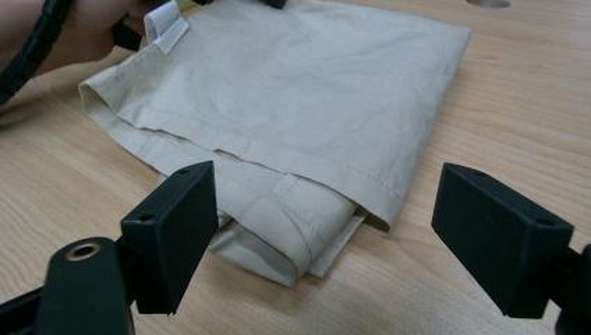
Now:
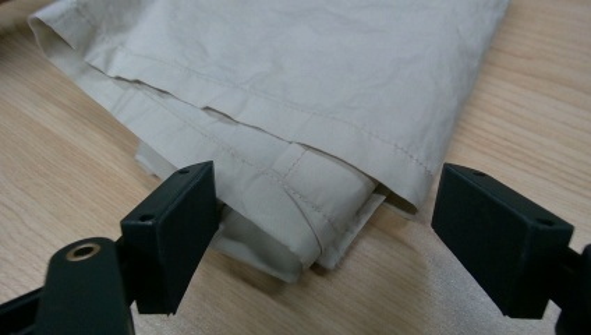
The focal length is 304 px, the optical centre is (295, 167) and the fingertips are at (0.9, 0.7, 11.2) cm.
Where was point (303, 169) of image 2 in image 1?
[296, 194]
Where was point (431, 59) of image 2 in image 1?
[395, 110]
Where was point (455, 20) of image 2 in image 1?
[412, 81]
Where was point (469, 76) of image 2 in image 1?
[426, 123]
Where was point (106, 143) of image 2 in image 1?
[128, 182]
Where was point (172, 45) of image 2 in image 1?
[188, 103]
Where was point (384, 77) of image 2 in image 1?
[358, 124]
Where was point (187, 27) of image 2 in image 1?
[200, 89]
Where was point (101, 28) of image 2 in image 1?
[131, 91]
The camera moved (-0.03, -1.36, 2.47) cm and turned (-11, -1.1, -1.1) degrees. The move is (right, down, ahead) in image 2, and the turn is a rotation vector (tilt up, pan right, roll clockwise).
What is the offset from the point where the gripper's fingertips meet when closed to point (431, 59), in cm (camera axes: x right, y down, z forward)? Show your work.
In image 1: (395, 110)
Lens distortion: small
Corrected for the turn = (395, 110) rotated by (11, 1.1, 1.1) degrees = (409, 48)
Parallax in x = 409 - 431 = -22 px
Pixels from centre = 409 - 295 = 114 px
Depth = (focal length * move right - pixels from centre * move ahead) / parallax = (304 * (-0.03) - 114 * 2.47) / (-22) = (-9.12 - 281.58) / (-22) = -290.7 / (-22) = 13.2 cm
Right of the camera = (x - centre x) * depth / focal length = (431 - 295) * 13.2 / 304 = 5.9 cm
Down from the camera = (y - centre y) * depth / focal length = (59 - 167) * 13.2 / 304 = -4.7 cm
From the fingertips = (right, down, depth) - fingertips = (5.9, -4.7, 13.2) - (0.9, 0.7, 11.2) = (5.0, -5.4, 2.0) cm
Between the fingers? no
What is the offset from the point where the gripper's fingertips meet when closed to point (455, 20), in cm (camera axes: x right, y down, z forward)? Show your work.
In image 1: (412, 81)
Lens distortion: small
Corrected for the turn = (412, 81) rotated by (11, 1.1, 1.1) degrees = (431, 15)
Parallax in x = 431 - 455 = -24 px
Pixels from centre = 431 - 295 = 136 px
Depth = (focal length * move right - pixels from centre * move ahead) / parallax = (304 * (-0.03) - 136 * 2.47) / (-24) = (-9.12 - 335.92) / (-24) = -345.04 / (-24) = 14.4 cm
Right of the camera = (x - centre x) * depth / focal length = (455 - 295) * 14.4 / 304 = 7.6 cm
Down from the camera = (y - centre y) * depth / focal length = (20 - 167) * 14.4 / 304 = -7.0 cm
From the fingertips = (right, down, depth) - fingertips = (7.6, -7.0, 14.4) - (0.9, 0.7, 11.2) = (6.7, -7.7, 3.2) cm
Between the fingers? no
